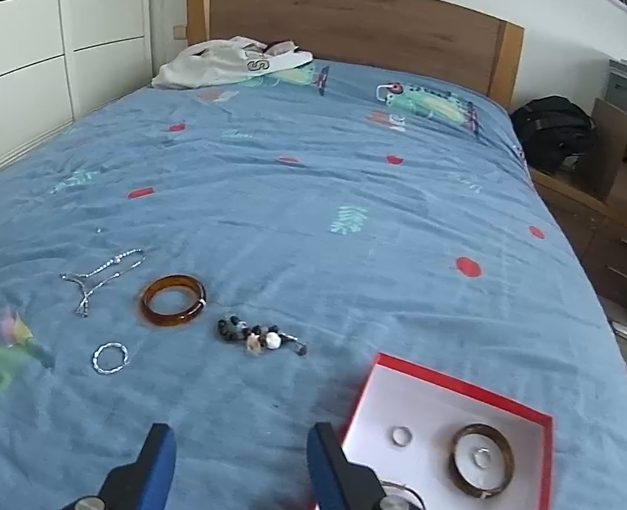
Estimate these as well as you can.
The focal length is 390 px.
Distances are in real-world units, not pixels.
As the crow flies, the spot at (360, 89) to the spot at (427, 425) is 1.25 m.
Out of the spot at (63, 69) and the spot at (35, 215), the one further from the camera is the spot at (63, 69).
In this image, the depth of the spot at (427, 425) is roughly 0.34 m.
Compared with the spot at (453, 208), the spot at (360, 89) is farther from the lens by 0.60 m.
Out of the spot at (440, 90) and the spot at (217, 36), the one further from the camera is the spot at (217, 36).
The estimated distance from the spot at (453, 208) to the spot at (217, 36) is 1.56 m.
